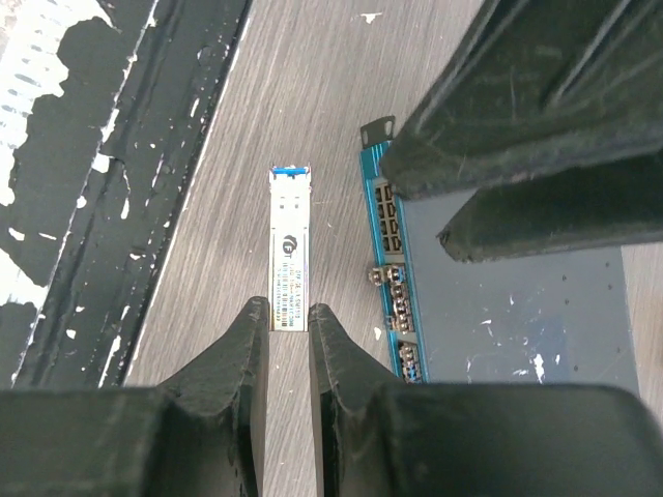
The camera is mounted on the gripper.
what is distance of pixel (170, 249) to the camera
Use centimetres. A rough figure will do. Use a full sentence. In this image, the depth of pixel (170, 249) is roughly 31 cm.
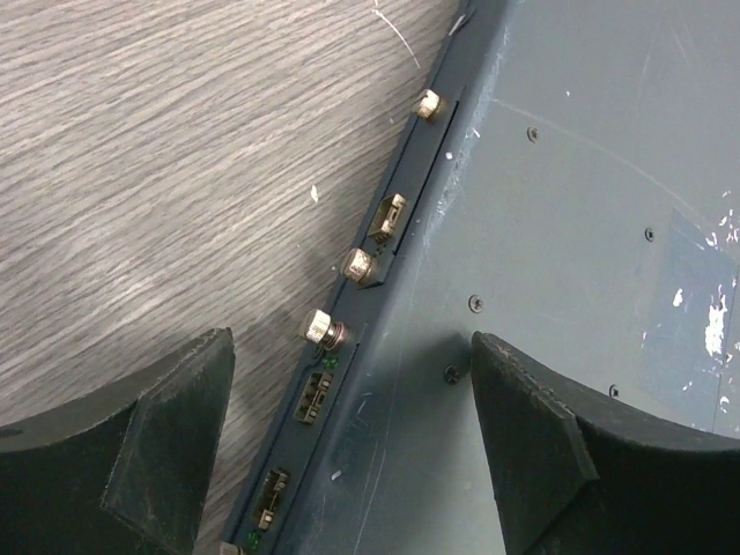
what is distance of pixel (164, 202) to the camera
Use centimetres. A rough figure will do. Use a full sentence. In this image, the depth of pixel (164, 202) is roughly 16 cm.
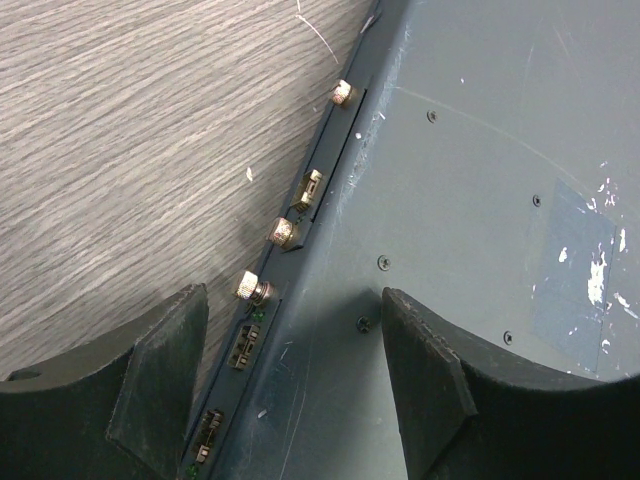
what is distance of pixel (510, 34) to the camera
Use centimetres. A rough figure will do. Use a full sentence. In this image, the depth of pixel (510, 34) is roughly 22 cm.
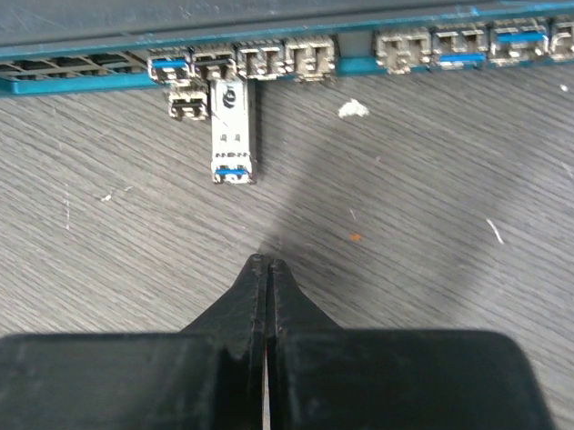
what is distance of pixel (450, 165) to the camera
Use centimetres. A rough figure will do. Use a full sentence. In this image, the depth of pixel (450, 165) is roughly 14 cm.
